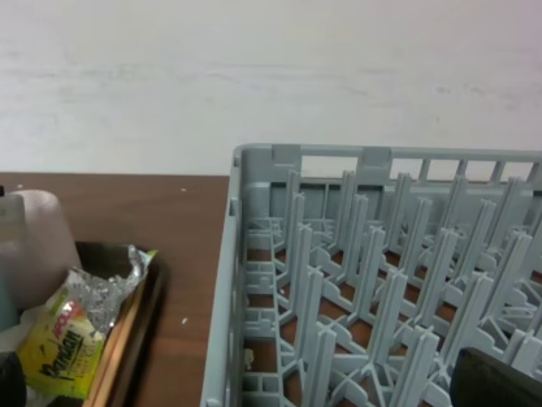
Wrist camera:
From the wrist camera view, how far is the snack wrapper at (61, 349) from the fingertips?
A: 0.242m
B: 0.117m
A
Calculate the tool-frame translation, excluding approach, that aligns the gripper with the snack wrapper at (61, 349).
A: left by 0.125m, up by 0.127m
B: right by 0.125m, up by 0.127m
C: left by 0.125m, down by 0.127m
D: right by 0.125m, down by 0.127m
C
